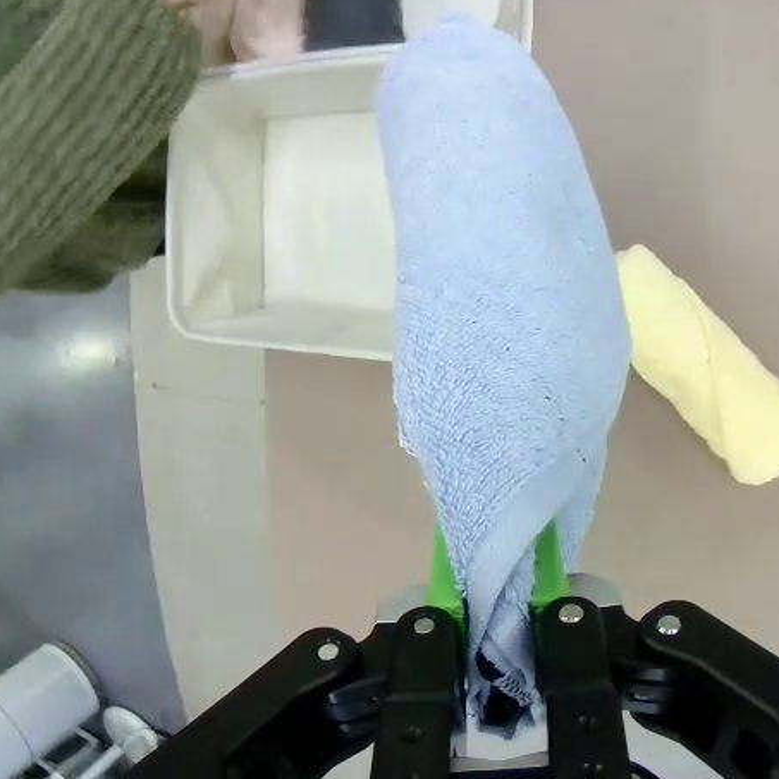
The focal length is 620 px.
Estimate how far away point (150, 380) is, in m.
1.845
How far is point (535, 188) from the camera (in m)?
0.156
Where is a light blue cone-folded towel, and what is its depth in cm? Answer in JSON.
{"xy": [497, 358], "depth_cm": 13.6}
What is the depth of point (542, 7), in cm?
49.6
